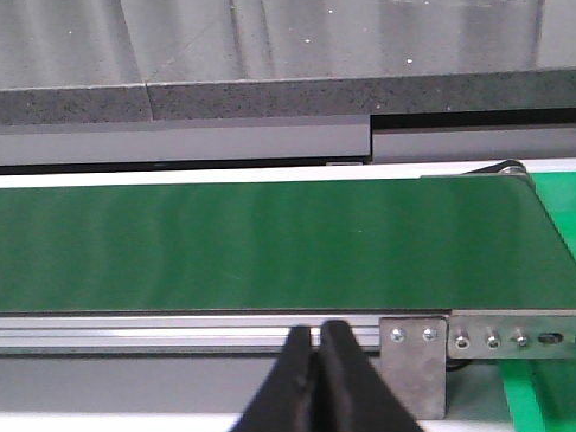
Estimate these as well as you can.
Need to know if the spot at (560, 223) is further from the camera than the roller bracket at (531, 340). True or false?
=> true
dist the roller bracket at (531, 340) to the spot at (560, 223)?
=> roughly 226 mm
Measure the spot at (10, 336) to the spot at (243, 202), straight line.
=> roughly 163 mm
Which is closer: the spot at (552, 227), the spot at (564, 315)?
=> the spot at (564, 315)
